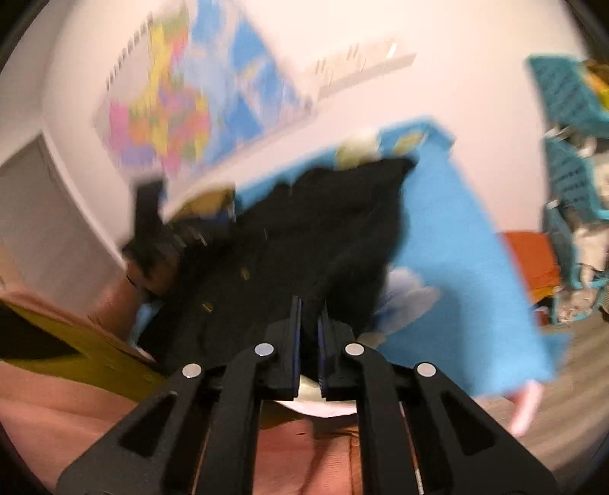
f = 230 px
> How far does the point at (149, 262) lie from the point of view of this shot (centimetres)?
about 28.1 centimetres
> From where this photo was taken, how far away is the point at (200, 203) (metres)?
about 0.674 metres
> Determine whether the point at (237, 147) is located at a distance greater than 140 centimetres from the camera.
no
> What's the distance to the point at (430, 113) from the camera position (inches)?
about 17.1 inches
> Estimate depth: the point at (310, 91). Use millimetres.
about 475 millimetres
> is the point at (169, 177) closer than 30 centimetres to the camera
no
